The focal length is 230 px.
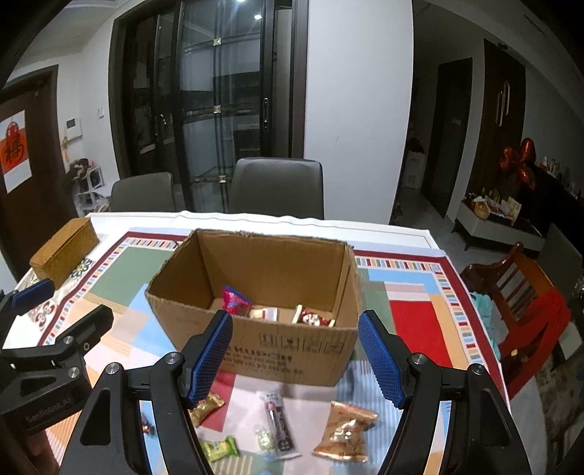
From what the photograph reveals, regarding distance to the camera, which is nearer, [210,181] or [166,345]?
[166,345]

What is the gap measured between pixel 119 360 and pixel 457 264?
222.9 cm

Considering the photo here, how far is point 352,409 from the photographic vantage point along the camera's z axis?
22.6cm

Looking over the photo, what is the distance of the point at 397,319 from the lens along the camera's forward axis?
371mm

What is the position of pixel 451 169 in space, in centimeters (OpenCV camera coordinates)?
(191.4, -101.1, 214.4)

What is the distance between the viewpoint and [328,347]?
0.661ft

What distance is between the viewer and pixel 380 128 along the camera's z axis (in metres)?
1.071

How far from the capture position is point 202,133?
1306 mm

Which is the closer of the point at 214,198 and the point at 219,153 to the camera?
the point at 219,153

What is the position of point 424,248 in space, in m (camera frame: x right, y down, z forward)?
(0.362, -0.010, 0.562)

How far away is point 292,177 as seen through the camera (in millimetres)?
852

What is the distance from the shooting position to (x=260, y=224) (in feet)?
2.069

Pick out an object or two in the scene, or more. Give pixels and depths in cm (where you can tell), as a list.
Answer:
- gold packet (347, 432): 19.3 cm
- wooden chair (518, 292)
- pink packet (234, 302): 33.6 cm
- red-white packet (313, 318): 33.9 cm
- open cardboard box (292, 350): 21.2 cm
- long dark sachet (280, 424): 21.9 cm

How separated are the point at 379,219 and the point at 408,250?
36.13 inches

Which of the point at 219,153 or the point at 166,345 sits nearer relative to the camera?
the point at 166,345

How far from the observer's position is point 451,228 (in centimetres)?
212.6

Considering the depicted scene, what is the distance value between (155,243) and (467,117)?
2944 millimetres

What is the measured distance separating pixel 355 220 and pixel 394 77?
95.0cm
